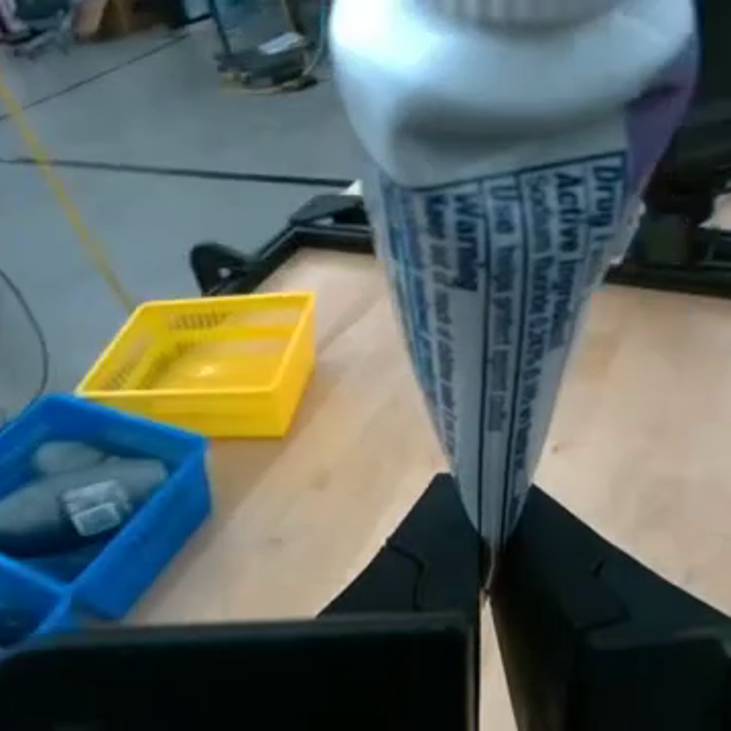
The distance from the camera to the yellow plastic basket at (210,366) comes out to 0.542 meters.
